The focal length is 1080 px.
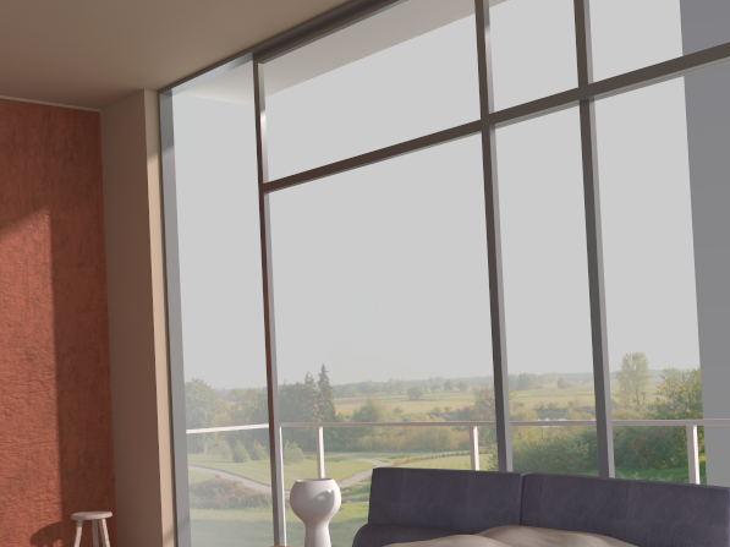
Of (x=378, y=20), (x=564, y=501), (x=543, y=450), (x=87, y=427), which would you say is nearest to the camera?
(x=564, y=501)

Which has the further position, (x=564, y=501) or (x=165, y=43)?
(x=165, y=43)

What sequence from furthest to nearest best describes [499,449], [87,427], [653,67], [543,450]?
1. [543,450]
2. [87,427]
3. [499,449]
4. [653,67]

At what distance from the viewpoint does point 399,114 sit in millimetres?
23990

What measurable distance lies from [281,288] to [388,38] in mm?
17805

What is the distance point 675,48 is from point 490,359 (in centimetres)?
800

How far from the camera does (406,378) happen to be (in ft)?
76.7

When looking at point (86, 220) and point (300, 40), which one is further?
point (86, 220)

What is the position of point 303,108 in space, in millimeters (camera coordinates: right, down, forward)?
(-1323, -3577, 23980)

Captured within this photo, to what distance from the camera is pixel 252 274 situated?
23.6 meters

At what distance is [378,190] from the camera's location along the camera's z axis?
23805mm

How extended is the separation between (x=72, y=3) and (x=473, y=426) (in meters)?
2.88

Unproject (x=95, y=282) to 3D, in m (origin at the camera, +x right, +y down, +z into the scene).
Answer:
(-1.71, 0.06, 6.97)

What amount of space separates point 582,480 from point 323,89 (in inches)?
825

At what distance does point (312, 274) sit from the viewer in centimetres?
2360

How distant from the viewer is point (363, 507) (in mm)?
23099

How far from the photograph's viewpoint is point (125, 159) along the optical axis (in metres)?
6.86

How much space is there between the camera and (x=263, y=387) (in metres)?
23.3

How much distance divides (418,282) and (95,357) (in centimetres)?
1696

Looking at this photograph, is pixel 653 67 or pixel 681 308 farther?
pixel 681 308

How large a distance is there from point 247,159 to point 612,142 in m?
7.99

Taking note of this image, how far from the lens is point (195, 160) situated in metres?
23.8

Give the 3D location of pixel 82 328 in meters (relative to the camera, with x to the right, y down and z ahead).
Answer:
(-1.78, 0.35, 6.87)
